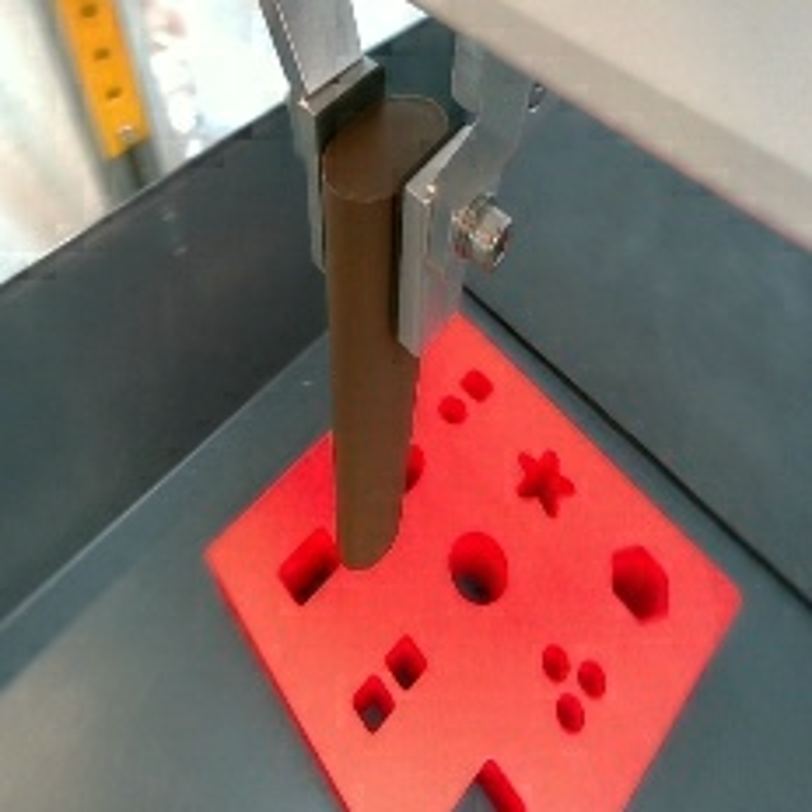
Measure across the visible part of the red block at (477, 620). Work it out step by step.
Actual span ≈ 22.9 cm
Endpoints: (325, 773), (622, 476)
Span in pixels = sqrt((622 - 325)^2 + (773 - 476)^2) = 420 px
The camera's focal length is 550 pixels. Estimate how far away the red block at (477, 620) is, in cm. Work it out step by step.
Depth = focal length * actual span / span in pixels = 550 * 22.9 / 420 = 30.0 cm
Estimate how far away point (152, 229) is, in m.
0.35
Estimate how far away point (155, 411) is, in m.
0.39
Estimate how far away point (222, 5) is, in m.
0.39
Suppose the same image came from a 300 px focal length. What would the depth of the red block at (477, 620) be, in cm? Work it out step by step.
Depth = focal length * actual span / span in pixels = 300 * 22.9 / 420 = 16.4 cm
